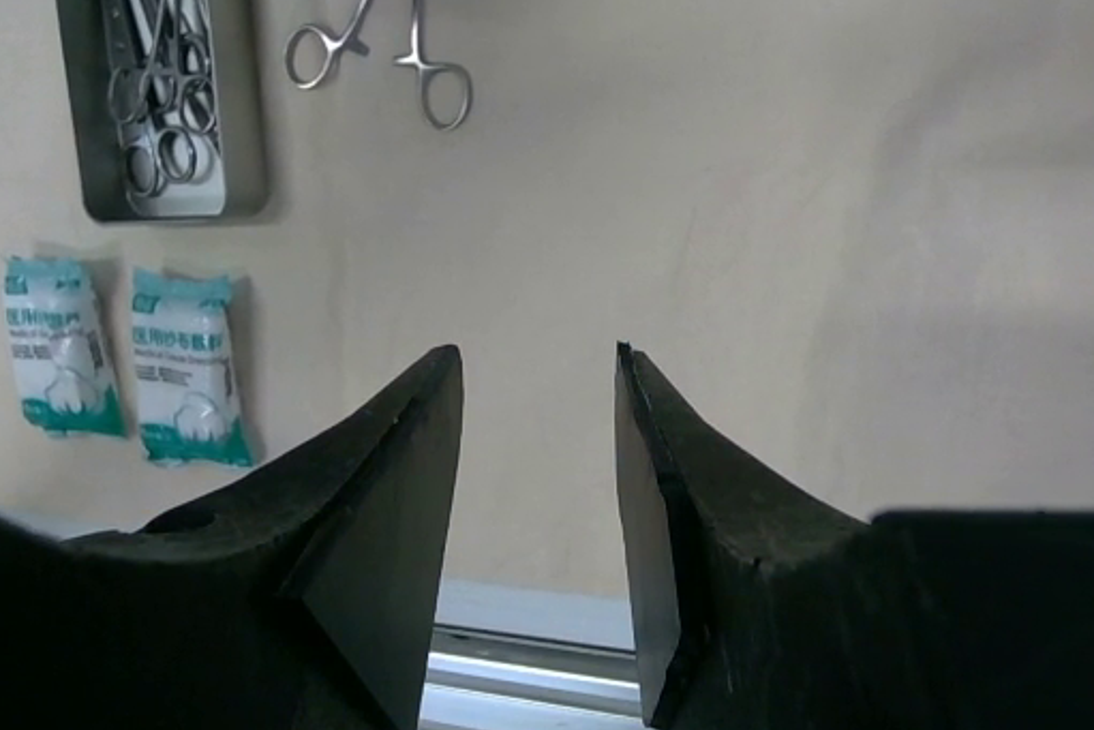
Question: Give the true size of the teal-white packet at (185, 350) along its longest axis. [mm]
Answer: 90 millimetres.

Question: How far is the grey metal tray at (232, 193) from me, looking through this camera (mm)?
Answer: 382 millimetres.

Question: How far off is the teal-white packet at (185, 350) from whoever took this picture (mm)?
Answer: 404 millimetres.

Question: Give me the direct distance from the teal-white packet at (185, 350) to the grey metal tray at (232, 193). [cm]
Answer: 8.3 centimetres.

